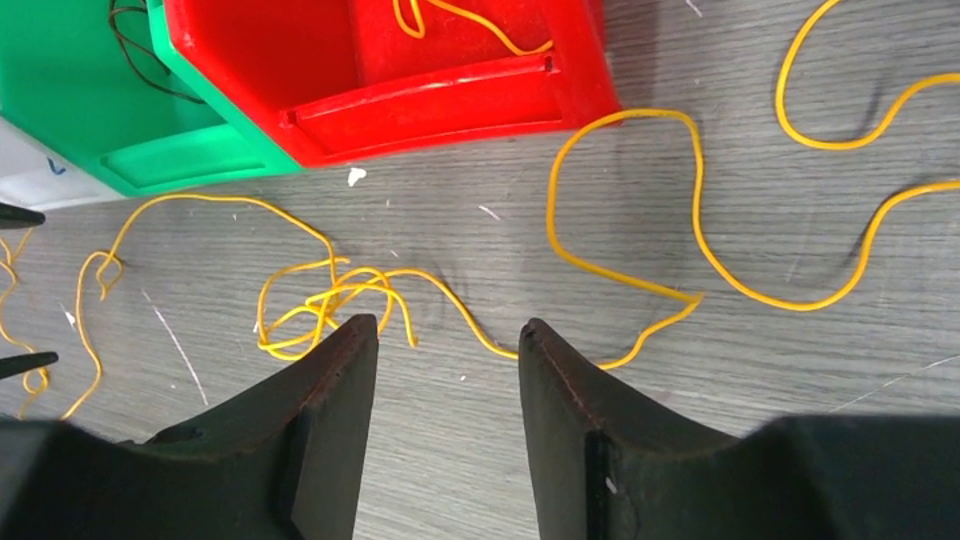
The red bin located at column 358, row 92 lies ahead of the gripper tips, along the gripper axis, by 3.0 inches.
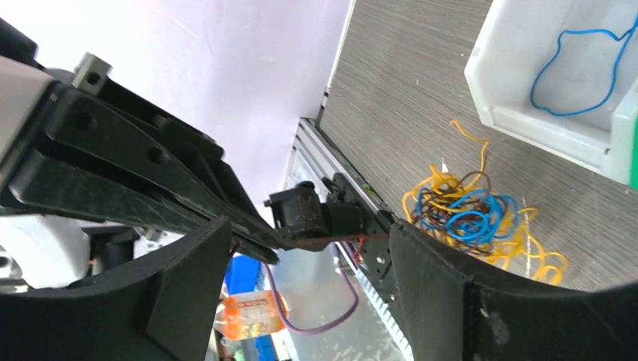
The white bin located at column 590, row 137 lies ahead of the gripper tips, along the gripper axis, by 3.2 inches.
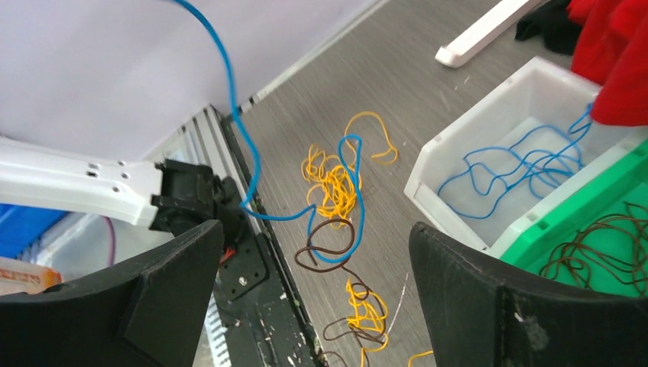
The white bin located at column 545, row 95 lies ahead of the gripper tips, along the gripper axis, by 7.8 inches.
